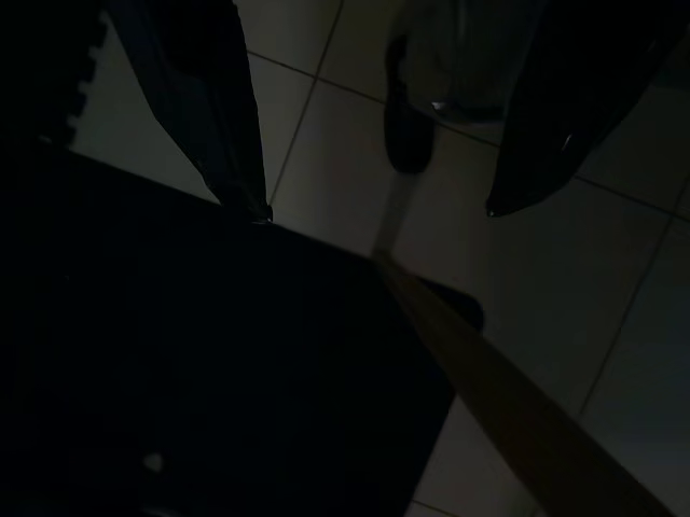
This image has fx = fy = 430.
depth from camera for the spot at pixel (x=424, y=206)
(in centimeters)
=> It's 66.9cm away.
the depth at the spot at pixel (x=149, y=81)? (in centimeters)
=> Looks like 7.0cm.
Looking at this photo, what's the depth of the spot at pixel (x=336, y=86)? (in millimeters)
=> 644mm or so.
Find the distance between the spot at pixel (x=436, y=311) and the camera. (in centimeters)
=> Close to 44.4cm.
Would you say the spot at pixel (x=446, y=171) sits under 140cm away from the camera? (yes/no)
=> Yes.
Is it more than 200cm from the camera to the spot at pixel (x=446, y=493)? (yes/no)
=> No.
